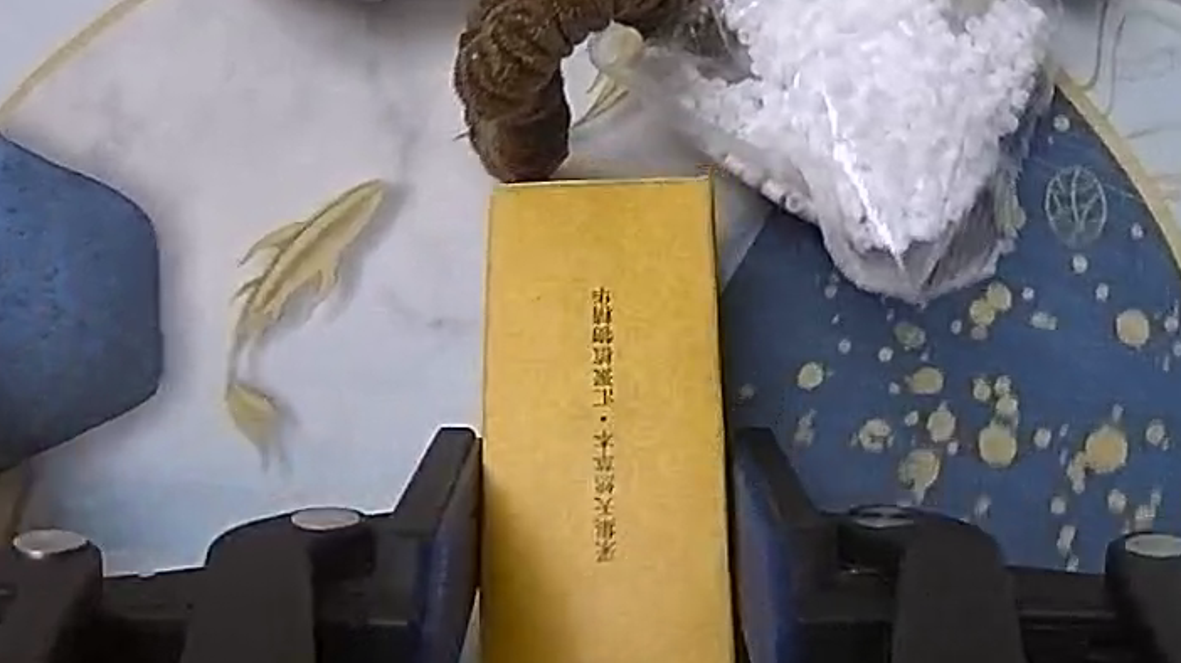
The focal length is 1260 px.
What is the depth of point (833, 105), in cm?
18.5
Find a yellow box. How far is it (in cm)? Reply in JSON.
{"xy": [609, 621], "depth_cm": 12.6}
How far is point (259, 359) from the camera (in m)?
0.206
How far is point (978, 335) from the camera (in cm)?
18.9
